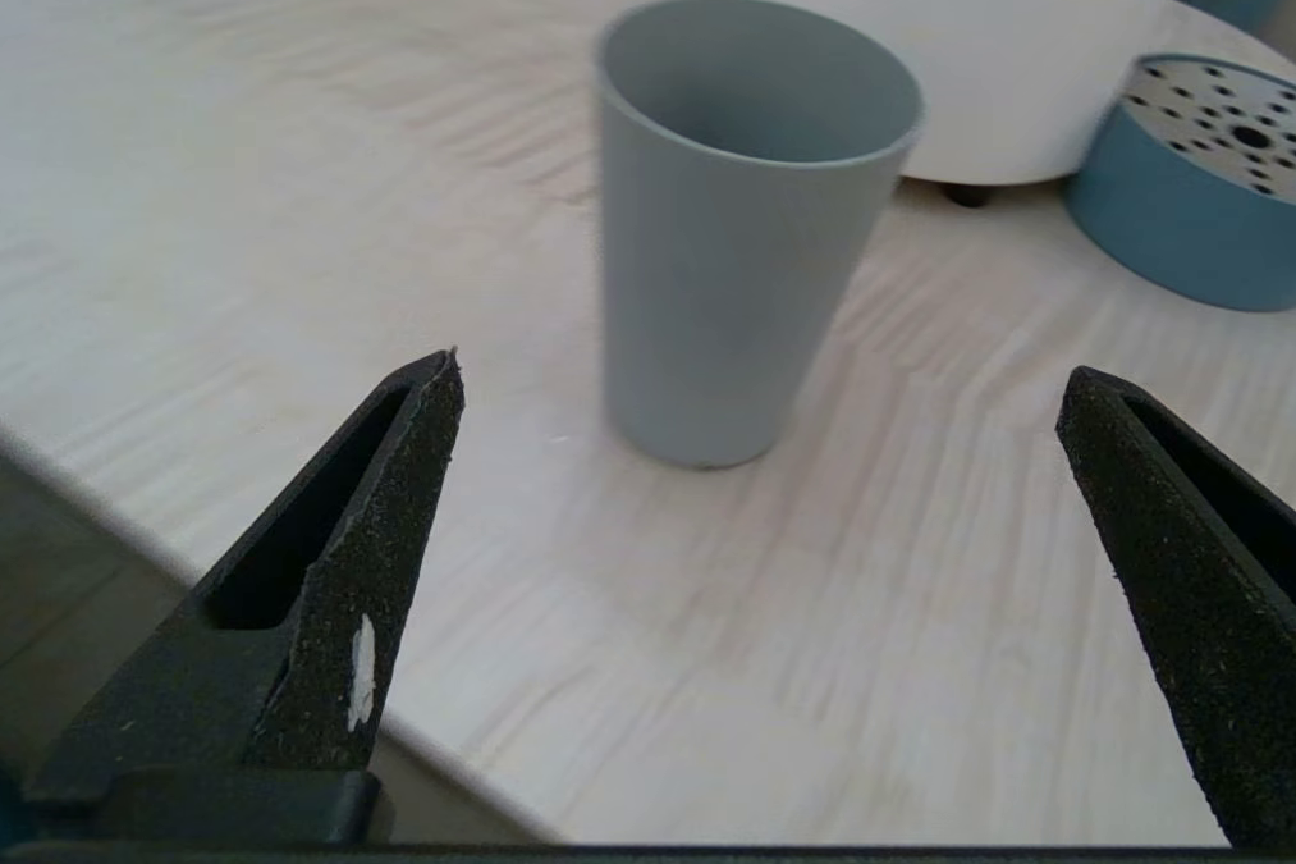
If I'm looking through this camera, how far away is the cup at (737, 224)?
(A) 18.6 centimetres
(B) 6.5 centimetres
(C) 31.4 centimetres
(D) 11.0 centimetres
Answer: (A) 18.6 centimetres
What's the physical length of the cup at (737, 224)?
(A) 12.7 centimetres
(B) 26.7 centimetres
Answer: (A) 12.7 centimetres
How wide is the cup at (737, 224) where the fingers would close on it?
(A) 1.8 centimetres
(B) 6.7 centimetres
(C) 2.7 centimetres
(D) 4.3 centimetres
Answer: (B) 6.7 centimetres
